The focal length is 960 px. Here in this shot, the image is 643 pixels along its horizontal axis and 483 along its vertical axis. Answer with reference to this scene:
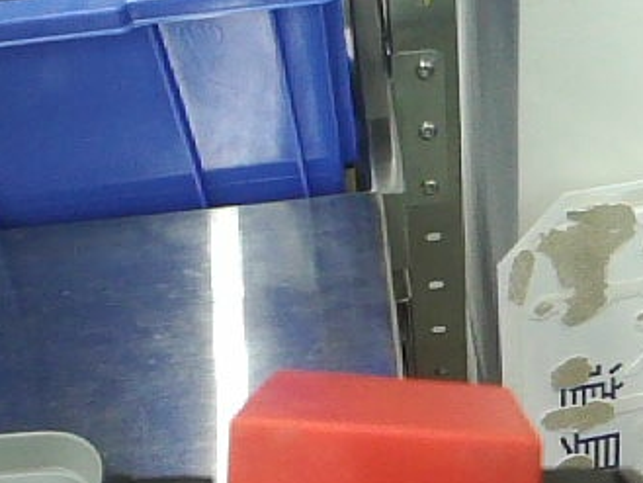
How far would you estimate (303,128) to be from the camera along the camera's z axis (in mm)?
582

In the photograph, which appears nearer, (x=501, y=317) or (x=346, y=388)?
(x=346, y=388)

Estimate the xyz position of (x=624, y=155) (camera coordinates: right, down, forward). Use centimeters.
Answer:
(27.0, -7.7, 84.6)

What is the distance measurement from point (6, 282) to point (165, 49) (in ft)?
0.503

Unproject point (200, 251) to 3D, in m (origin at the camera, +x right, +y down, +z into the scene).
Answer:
(-0.069, 0.006, 0.550)

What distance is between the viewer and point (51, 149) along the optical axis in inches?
22.69

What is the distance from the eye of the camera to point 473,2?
2.842 ft

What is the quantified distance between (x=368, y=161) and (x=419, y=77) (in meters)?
0.091

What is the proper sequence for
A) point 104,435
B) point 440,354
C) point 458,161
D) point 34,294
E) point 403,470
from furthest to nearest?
point 440,354
point 458,161
point 34,294
point 104,435
point 403,470

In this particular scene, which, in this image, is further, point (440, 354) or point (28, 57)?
point (440, 354)

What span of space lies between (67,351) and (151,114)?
0.499ft

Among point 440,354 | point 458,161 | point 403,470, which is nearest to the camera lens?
point 403,470

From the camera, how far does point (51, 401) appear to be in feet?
1.510

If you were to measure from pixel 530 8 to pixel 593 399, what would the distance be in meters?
0.427

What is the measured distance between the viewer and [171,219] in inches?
22.79

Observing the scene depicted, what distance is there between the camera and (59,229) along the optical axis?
57.7 cm

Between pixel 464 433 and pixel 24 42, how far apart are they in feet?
1.506

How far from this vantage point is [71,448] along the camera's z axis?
1.343 ft

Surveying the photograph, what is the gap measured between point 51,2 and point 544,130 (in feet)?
1.514

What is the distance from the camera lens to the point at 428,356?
0.859 meters

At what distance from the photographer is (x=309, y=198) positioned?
0.584 meters

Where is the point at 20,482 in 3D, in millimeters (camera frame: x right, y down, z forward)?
(-126, 102, 410)

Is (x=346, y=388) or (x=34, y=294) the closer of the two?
(x=346, y=388)
